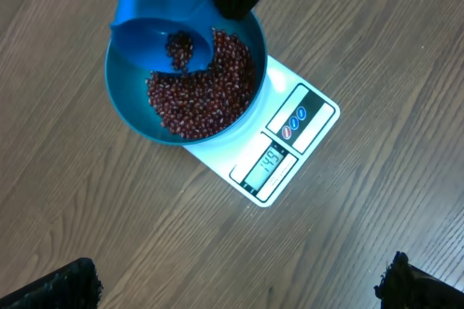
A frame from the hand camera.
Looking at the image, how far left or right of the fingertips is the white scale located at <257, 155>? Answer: 12 mm right
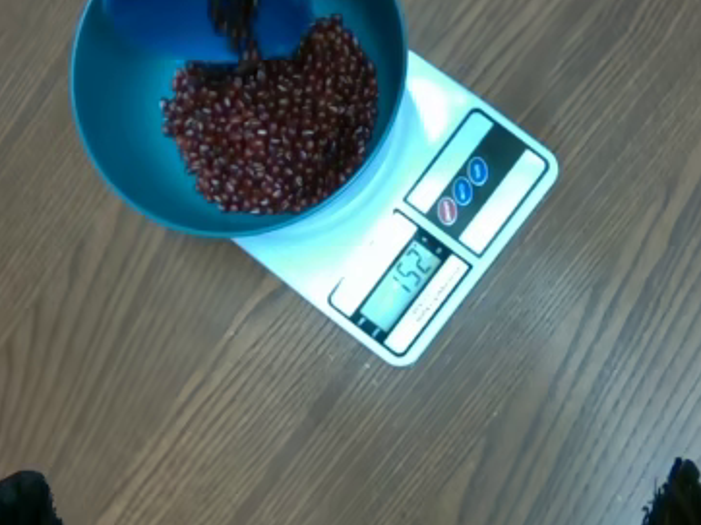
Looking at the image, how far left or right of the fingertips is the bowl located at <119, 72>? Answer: 132 mm left
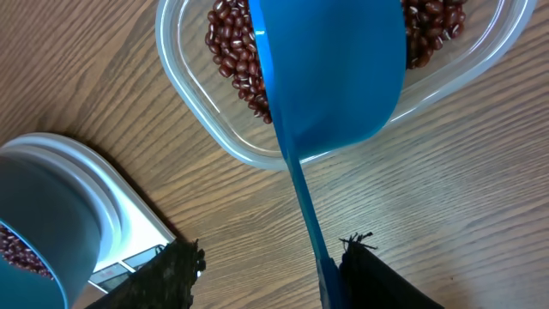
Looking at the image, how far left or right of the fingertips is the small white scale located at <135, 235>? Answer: 142 mm left
